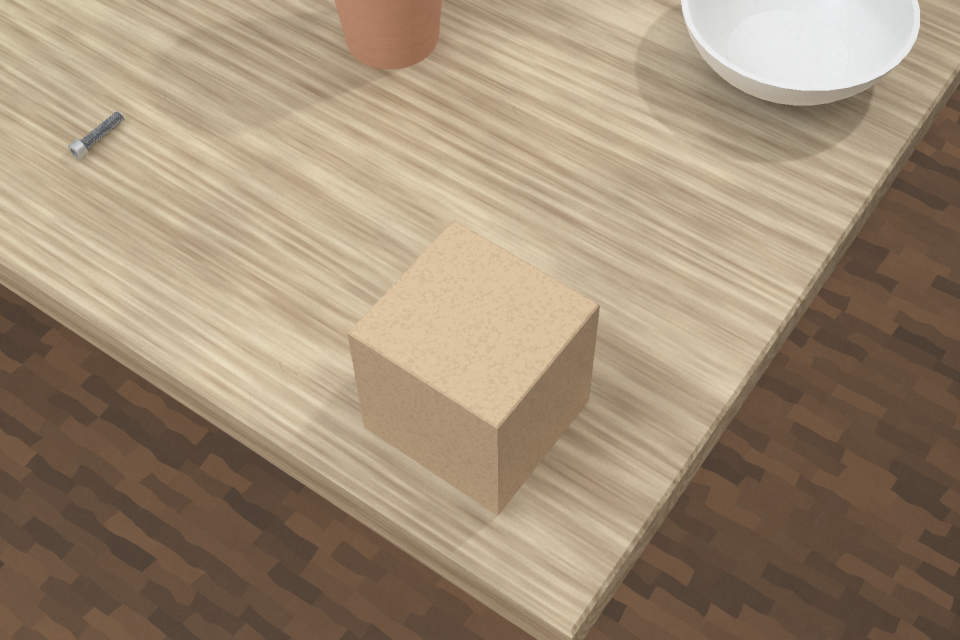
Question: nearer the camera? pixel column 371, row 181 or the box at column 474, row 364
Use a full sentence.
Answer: Between pixel column 371, row 181 and the box at column 474, row 364, the one closer to the camera is the box at column 474, row 364.

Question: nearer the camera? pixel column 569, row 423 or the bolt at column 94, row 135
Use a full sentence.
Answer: Between pixel column 569, row 423 and the bolt at column 94, row 135, the one closer to the camera is pixel column 569, row 423.

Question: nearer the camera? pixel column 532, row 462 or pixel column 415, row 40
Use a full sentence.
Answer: Between pixel column 532, row 462 and pixel column 415, row 40, the one closer to the camera is pixel column 532, row 462.

